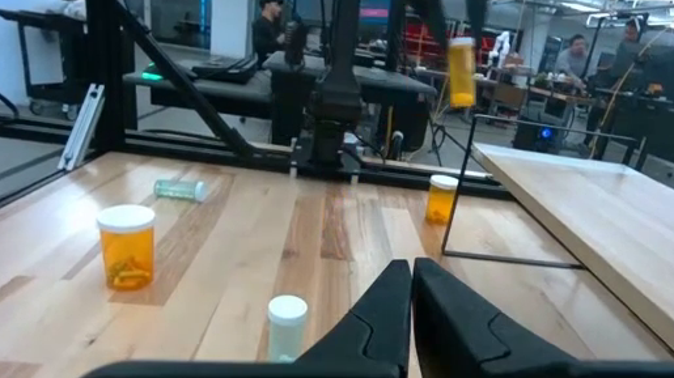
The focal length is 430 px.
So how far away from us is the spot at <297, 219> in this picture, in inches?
Looks like 22.9 in.
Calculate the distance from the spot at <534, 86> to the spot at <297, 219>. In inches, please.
My estimate is 181.4 in.
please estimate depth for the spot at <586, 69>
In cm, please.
Close to 430.5 cm.
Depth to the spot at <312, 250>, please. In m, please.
The spot at <312, 250> sits about 0.503 m away.
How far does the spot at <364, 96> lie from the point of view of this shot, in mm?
Approximately 1117 mm.
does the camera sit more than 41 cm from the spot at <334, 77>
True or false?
True.
